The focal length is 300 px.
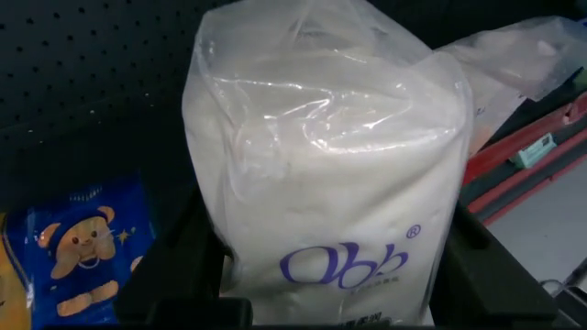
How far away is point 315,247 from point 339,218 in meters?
0.011

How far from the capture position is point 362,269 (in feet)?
0.279

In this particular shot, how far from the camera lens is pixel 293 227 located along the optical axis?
0.077m

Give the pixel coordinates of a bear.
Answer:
[78,247]

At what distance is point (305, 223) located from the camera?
76 millimetres

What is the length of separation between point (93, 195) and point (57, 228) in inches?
1.60

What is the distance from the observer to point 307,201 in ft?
0.241

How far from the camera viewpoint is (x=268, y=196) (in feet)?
0.241

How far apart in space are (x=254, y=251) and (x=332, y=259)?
0.070 ft

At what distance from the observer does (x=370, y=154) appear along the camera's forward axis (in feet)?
0.229

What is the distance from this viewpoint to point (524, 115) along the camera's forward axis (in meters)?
0.474

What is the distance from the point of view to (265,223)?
77 mm

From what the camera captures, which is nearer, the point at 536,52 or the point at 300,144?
the point at 300,144

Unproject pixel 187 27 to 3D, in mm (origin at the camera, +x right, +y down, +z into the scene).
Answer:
(-115, -157, 331)

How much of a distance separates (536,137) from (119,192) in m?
0.596

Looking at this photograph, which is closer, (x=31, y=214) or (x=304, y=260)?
(x=304, y=260)

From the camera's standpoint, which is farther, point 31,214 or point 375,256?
point 31,214

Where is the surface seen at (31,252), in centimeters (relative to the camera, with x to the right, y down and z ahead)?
(-22.2, 7.2, 25.7)
